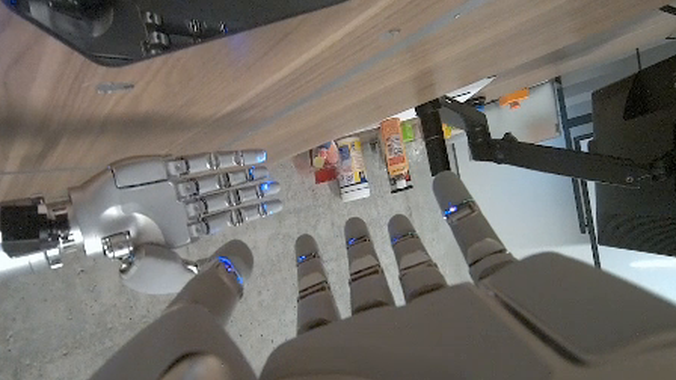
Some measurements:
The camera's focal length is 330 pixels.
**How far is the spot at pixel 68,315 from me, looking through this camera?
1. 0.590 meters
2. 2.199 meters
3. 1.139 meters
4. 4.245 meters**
1

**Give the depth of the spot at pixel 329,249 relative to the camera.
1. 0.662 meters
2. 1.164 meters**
2

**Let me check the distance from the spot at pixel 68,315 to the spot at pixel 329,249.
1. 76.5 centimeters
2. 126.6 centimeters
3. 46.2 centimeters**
1

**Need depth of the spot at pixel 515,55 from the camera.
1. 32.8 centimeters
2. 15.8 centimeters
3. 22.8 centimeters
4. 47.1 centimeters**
4

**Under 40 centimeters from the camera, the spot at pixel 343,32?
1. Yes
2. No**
1

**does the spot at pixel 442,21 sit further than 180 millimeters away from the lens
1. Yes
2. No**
1

